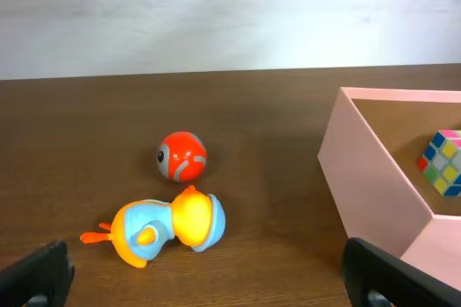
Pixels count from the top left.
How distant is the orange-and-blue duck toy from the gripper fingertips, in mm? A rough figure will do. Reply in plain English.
It measures 151 mm.
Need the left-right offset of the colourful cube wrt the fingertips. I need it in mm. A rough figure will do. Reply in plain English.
Approximately 266 mm to the right.
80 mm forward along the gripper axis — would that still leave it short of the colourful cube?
yes
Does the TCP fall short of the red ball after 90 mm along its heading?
yes
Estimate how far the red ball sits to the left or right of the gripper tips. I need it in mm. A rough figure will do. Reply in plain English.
30 mm to the left, more or less.
